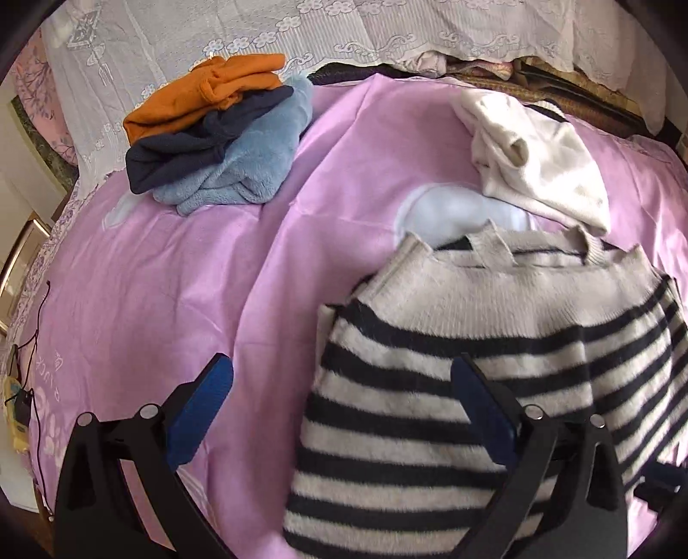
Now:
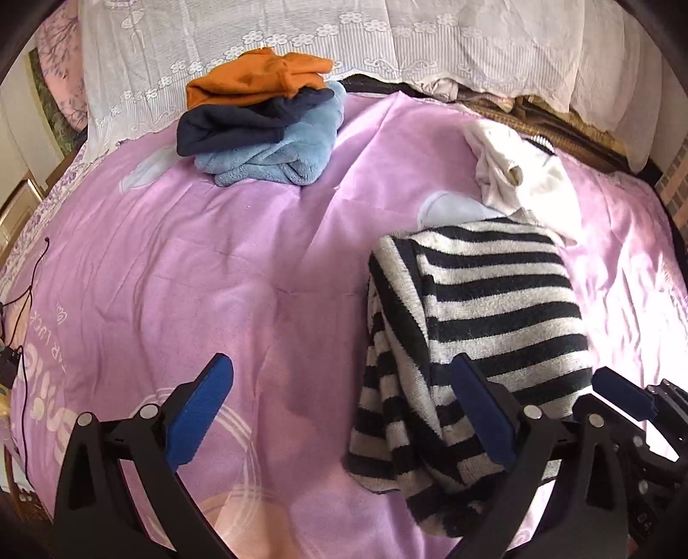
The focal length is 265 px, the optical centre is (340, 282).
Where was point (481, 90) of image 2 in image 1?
[471, 58]
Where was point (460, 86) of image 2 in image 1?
[448, 57]
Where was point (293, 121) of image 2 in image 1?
[229, 135]
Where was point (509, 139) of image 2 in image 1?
[509, 108]
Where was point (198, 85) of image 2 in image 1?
[130, 120]
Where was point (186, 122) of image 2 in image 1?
[130, 159]
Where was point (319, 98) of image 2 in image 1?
[270, 100]
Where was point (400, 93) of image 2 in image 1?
[377, 75]
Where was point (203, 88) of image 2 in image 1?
[137, 122]
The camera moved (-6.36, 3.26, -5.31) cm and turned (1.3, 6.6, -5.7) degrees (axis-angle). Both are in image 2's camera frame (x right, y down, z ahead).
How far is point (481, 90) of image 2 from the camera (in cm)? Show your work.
In image 1: (471, 58)
Lens distortion: too large to triangulate
Depth ≈ 43.2 cm
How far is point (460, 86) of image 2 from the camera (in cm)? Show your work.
In image 1: (448, 57)
Lens distortion: too large to triangulate
Depth ≈ 46.7 cm
